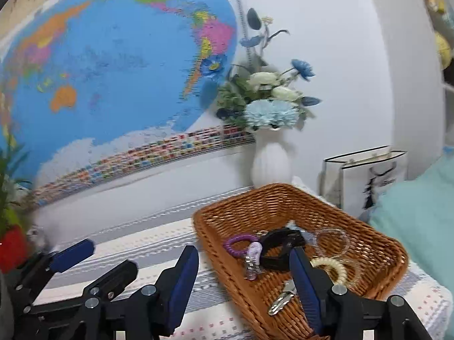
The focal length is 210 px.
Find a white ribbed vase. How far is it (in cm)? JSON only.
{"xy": [271, 167], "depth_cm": 42.8}
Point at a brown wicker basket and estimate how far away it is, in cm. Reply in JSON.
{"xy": [267, 208], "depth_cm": 39.7}
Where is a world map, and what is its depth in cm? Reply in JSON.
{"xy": [118, 67], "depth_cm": 34.2}
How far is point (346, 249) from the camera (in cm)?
25.3
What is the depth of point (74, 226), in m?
0.440
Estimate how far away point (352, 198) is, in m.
0.534
